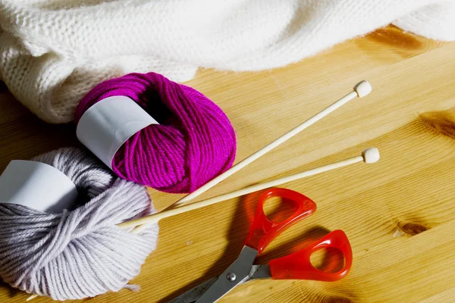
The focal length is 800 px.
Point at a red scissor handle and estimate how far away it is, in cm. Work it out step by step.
Location: (304, 263)
Edges: (271, 274), (350, 248)
Span in pixels = √((350 − 271)² + (274 − 248)²) = 83 px
True span ≈ 5.8 cm
Depth = focal length × true span ÷ span in pixels = 800 × 5.8 ÷ 83 = 55.9 cm
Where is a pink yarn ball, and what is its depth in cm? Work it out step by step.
Location: (174, 136)
Edges: (97, 85), (223, 171)
Span in pixels = √((223 − 97)² + (171 − 85)²) = 153 px
True span ≈ 10.8 cm
Depth = focal length × true span ÷ span in pixels = 800 × 10.8 ÷ 153 = 56.5 cm
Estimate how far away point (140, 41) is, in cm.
61.4
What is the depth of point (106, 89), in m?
0.579
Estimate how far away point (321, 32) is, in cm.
65.9
